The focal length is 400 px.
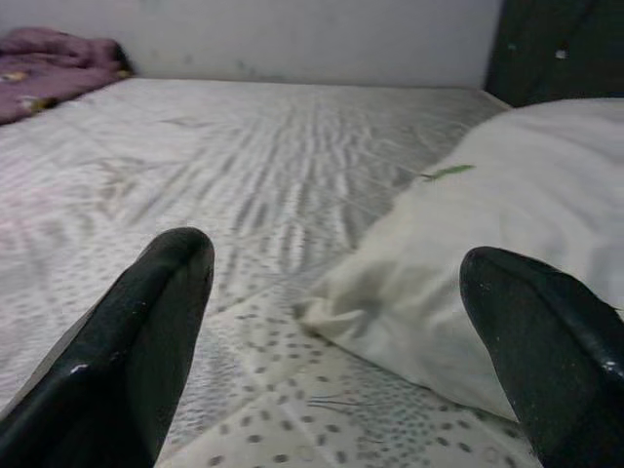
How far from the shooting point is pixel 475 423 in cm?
28.8

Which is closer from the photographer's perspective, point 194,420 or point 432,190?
point 194,420

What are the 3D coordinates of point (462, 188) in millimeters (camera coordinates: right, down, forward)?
(126, -37, 335)

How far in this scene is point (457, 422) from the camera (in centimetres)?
28.9

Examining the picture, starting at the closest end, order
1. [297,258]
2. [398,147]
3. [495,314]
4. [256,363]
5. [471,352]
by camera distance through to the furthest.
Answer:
1. [495,314]
2. [471,352]
3. [256,363]
4. [297,258]
5. [398,147]

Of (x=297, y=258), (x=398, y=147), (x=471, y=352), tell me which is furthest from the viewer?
(x=398, y=147)

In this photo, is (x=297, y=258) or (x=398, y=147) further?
(x=398, y=147)

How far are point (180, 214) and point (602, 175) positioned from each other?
47.8cm

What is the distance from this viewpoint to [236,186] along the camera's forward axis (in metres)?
0.638

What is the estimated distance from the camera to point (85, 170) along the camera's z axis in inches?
26.94

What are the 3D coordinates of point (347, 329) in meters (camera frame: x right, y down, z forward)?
(0.029, 0.082, 0.336)

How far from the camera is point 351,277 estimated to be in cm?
32.3

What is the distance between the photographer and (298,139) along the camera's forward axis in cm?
85.9

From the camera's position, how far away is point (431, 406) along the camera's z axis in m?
0.300

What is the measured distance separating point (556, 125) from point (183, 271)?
0.417m

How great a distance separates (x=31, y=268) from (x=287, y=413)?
341 millimetres

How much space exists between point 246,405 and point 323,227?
282mm

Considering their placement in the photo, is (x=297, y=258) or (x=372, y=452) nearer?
(x=372, y=452)

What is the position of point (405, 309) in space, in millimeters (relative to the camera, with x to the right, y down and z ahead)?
(68, 57, 294)

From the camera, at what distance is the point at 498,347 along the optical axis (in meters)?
0.087

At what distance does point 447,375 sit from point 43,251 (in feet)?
1.515

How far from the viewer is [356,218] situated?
561 millimetres

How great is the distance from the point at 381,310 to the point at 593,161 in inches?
7.92
